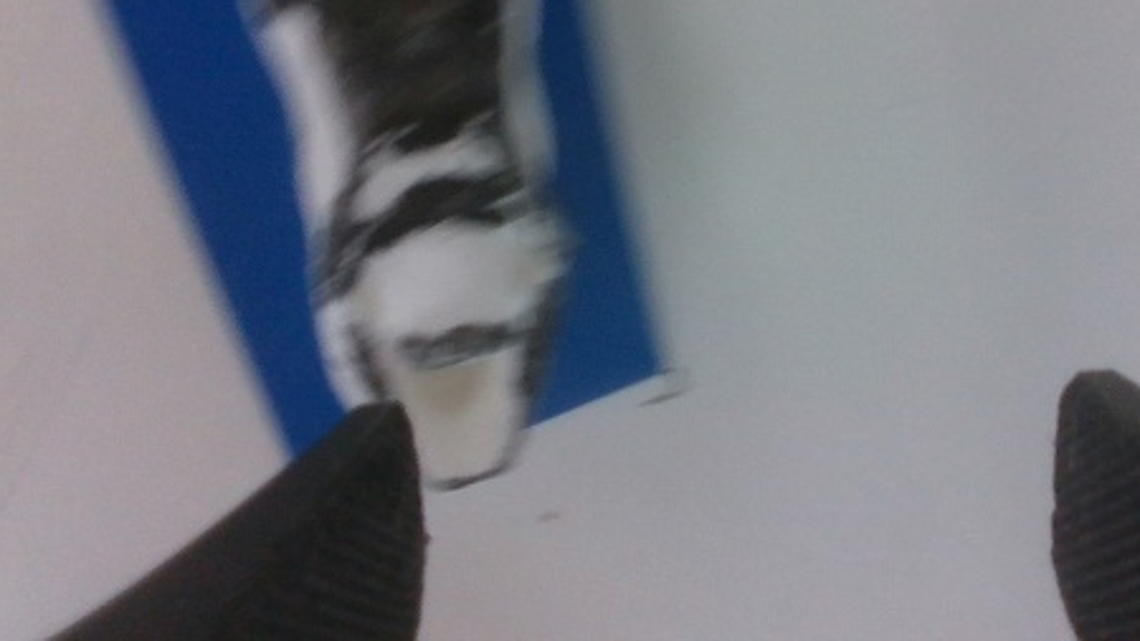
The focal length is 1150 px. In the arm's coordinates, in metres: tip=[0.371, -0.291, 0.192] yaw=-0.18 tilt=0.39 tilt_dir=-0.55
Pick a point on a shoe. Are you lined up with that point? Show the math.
Shoe: at (414, 110)
Where the gripper would land: (496, 55)
Gap right in the picture ~ -0.017 m
Gap up in the picture ~ -0.007 m
Picture right, in the arm's axes = (cos(yaw), sin(yaw)) = (cos(-0.18), sin(-0.18)) = (0.984, -0.179)
Picture up, in the arm's axes = (-sin(yaw), cos(yaw)) = (0.179, 0.984)
Move = gap right * picture right + gap up * picture up = -0.017 * (0.984, -0.179) + (-0.007) * (0.179, 0.984) = (-0.018, -0.004) m
Goal = tip + move = (0.371, -0.291) + (-0.018, -0.004) = (0.353, -0.295) m
Length of the move = sqrt((-0.018)**2 + (-0.004)**2) = 0.018 m
Lined up (within 0.02 m)? 0.018 < 0.02, so yes
